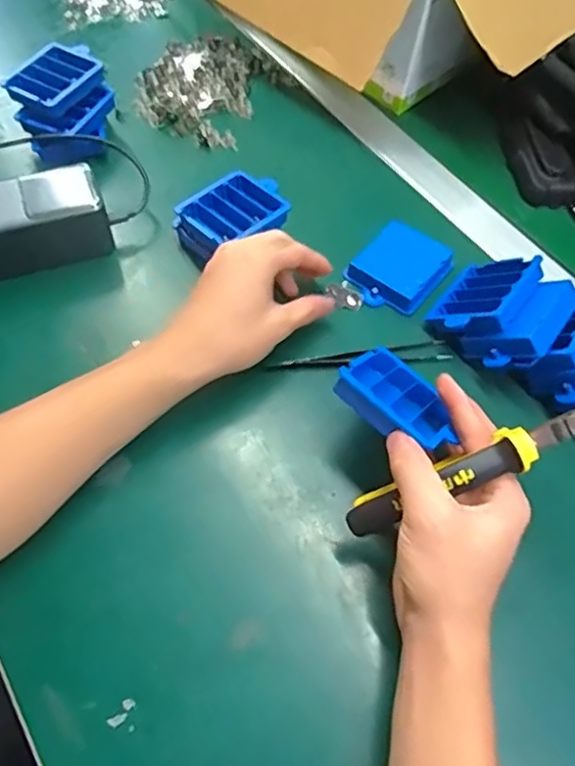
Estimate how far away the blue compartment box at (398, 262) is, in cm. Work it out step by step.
Opposite edges: (426, 235), (366, 305)
Actual size across the view ≈ 7.2 cm
Size in pixels = √((426 - 366)² + (305 - 235)²) = 92 px
Focal length ≈ 610 px
Distance from the camera = focal length × actual size / size in pixels = 610 × 7.2 / 92 = 47.7 cm
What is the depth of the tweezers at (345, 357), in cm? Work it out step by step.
Opposite edges: (262, 367), (447, 349)
Actual size across the view ≈ 13.5 cm
Size in pixels = √((447 - 262)² + (367 - 349)²) = 186 px
Distance from the camera = focal length × actual size / size in pixels = 610 × 13.5 / 186 = 44.3 cm
